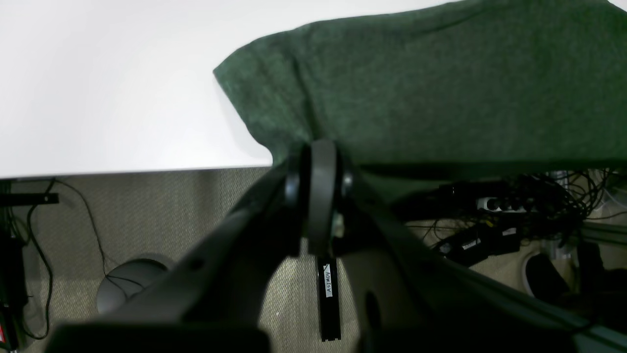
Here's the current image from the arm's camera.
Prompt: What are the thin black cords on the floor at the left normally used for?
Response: They are normally used to carry power or data to electrical devices.

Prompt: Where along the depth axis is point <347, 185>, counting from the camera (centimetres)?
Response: 9.3

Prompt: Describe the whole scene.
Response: A dark green piece of cloth lies on a white table and hangs a little over its edge. A dark gripper reaches in from the bottom of the view, blurred because it is close to the camera. Below the table is a grey-brown floor with black cables and other dark equipment on it.

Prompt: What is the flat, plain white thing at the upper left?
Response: A white tabletop

